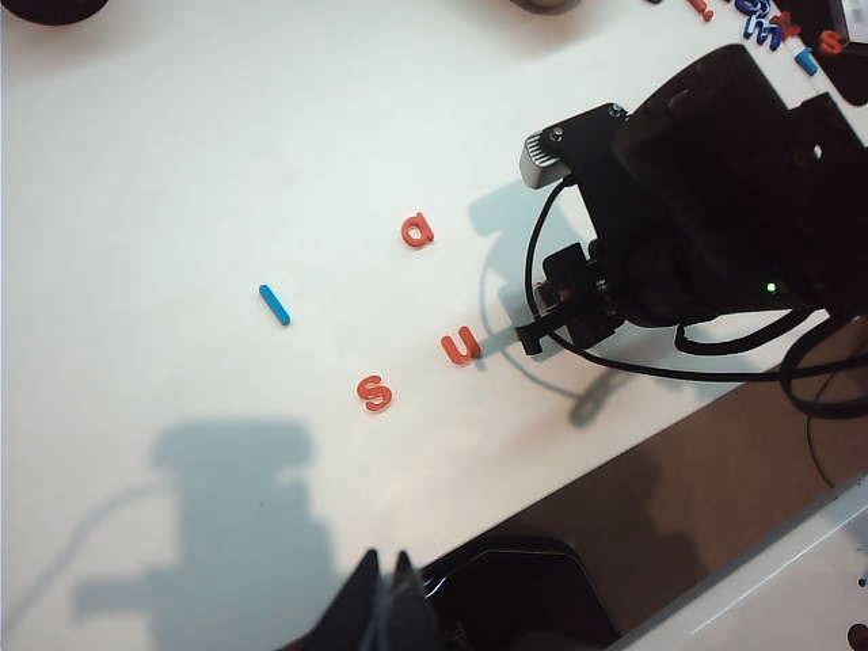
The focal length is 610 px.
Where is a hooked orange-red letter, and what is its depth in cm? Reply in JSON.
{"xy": [377, 393], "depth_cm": 42.1}
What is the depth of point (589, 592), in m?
1.003
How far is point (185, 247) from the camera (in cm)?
42.6
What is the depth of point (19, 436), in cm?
38.0
